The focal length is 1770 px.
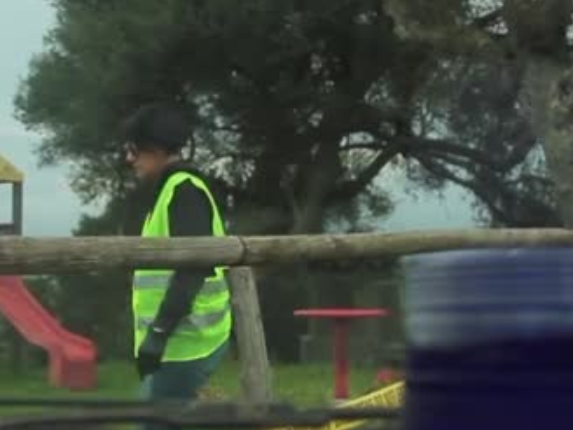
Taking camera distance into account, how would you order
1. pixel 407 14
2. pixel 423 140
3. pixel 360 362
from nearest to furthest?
1. pixel 360 362
2. pixel 407 14
3. pixel 423 140

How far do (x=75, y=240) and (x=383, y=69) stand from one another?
25.8m

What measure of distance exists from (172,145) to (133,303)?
567 mm

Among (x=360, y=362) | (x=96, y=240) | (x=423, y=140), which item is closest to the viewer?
(x=96, y=240)

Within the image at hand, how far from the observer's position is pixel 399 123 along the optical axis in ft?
104

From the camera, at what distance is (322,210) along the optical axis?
31545 mm

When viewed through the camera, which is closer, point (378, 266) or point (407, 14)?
point (378, 266)

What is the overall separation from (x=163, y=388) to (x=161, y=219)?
0.56 meters

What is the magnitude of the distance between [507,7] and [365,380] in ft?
61.9

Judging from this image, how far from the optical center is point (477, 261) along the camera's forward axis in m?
1.65

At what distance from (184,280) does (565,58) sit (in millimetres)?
19887

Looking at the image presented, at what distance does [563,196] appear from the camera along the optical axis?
78.0ft

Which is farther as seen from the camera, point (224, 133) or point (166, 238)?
point (224, 133)

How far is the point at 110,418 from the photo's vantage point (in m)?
2.97

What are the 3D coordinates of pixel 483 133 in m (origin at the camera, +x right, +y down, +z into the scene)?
(3.36, -1.39, 30.32)

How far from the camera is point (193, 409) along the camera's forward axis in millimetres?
3005

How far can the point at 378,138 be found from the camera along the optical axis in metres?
32.3

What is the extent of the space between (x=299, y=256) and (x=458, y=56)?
2033 centimetres

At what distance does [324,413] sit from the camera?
10.00 feet

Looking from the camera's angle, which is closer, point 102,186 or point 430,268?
point 430,268

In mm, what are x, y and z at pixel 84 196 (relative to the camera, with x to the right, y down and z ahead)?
(-3621, -329, 31740)

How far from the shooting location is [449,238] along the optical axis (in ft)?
23.2

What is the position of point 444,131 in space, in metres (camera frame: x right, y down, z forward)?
(2.76, -1.45, 30.97)
